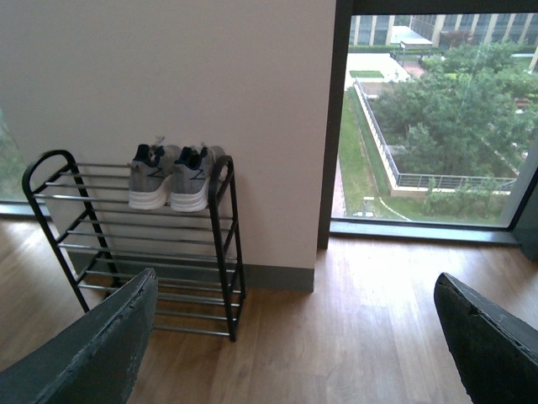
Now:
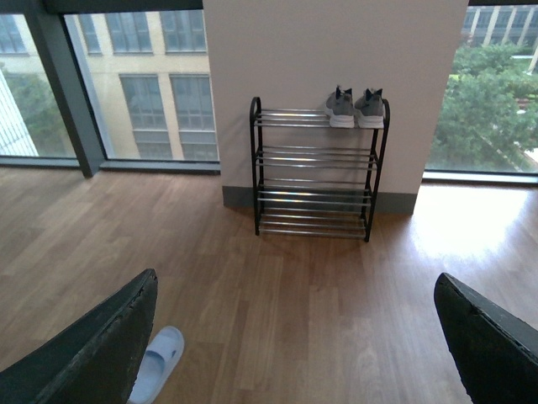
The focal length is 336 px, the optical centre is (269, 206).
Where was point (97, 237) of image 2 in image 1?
hidden
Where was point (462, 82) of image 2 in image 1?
[459, 82]
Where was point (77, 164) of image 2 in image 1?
hidden
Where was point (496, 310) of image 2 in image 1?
on the gripper
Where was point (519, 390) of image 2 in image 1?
on the gripper
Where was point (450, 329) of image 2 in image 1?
on the gripper
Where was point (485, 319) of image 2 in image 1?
on the gripper
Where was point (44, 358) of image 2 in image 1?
on the gripper
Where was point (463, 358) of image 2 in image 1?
on the gripper
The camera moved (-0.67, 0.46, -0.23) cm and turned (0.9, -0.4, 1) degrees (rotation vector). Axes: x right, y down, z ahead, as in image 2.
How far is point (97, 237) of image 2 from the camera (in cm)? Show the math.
In image 1: hidden, so can't triangulate
Estimated depth: about 135.3 cm
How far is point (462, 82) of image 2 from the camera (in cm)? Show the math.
In image 1: (459, 82)
Lens distortion: small
Without the rotation = (459, 82) rotated by (-0.9, 0.4, -1) degrees = (459, 84)
Parallax in x = 459 - 462 = -3 px, too small to triangulate
Estimated depth: about 156.7 cm
